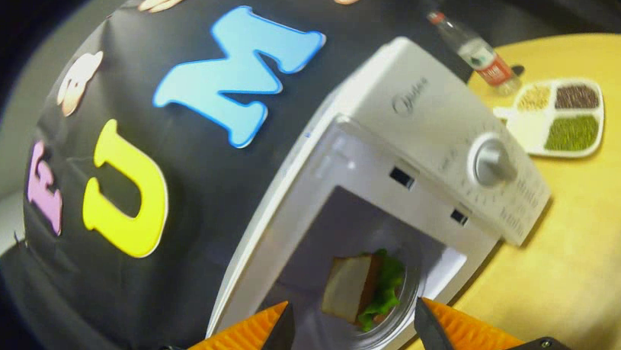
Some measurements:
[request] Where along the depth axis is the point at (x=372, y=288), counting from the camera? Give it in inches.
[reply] The camera is 10.5 in from the point at (x=372, y=288).
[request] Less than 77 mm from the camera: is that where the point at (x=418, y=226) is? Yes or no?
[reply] No.
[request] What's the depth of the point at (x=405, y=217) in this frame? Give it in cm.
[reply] The camera is 18.3 cm from the point at (x=405, y=217).
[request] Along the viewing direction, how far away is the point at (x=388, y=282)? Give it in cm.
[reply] That's 26.6 cm.
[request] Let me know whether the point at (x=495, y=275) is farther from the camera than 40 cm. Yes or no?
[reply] No.
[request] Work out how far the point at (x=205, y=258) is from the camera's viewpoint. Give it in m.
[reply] I'd estimate 0.490 m.
